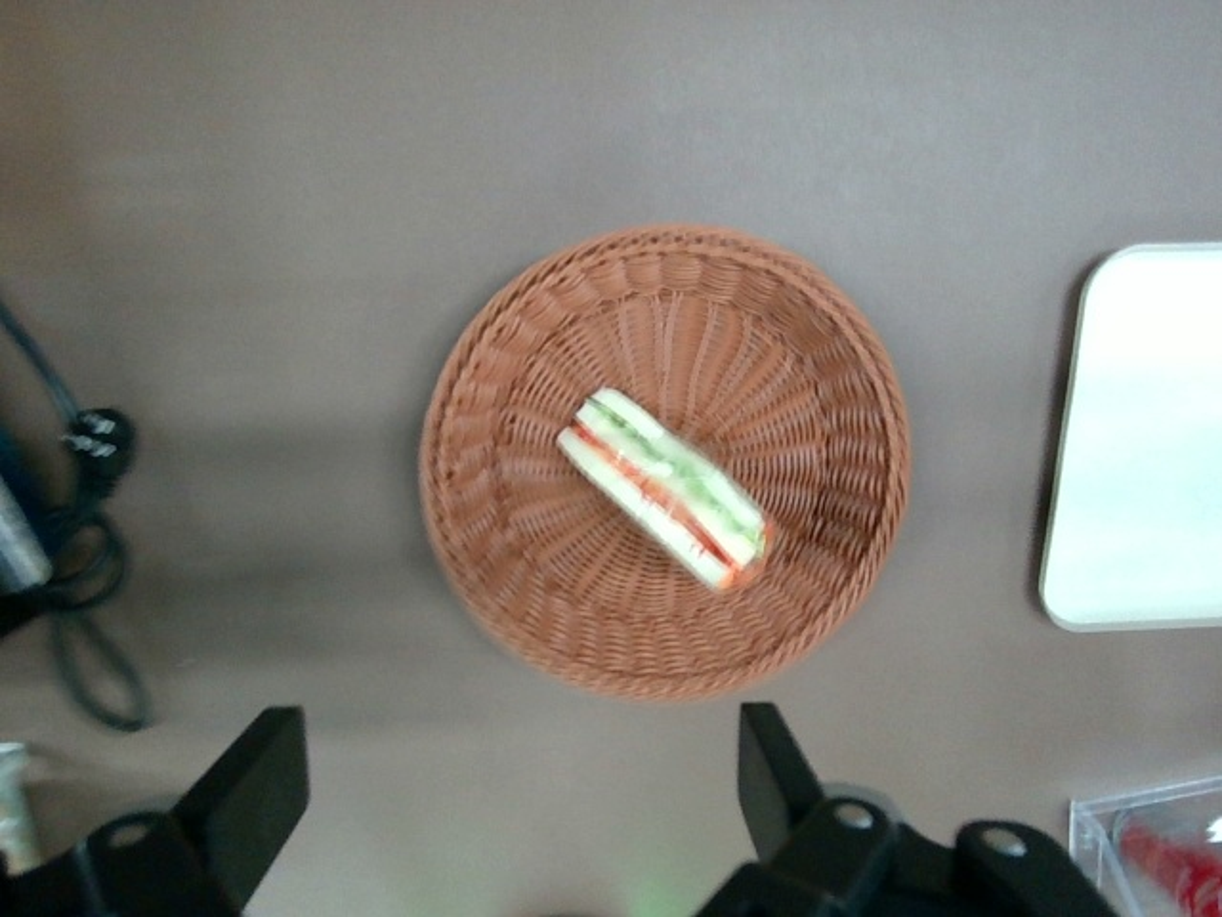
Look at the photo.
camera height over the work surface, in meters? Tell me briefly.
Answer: The camera is at 0.477m.
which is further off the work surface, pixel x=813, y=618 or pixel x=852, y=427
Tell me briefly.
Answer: It's pixel x=813, y=618.
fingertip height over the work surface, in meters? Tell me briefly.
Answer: The tips are 0.333m up.
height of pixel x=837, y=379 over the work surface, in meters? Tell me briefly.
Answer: It's 0.030m up.
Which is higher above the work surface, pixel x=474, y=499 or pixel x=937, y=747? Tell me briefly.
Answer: Pixel x=474, y=499 is higher.
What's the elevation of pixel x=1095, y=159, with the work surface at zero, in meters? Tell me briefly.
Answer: Its height is 0.000m.
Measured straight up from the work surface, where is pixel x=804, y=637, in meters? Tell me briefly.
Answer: Its height is 0.056m.
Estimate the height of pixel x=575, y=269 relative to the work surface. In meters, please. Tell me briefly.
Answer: It's 0.054m up.
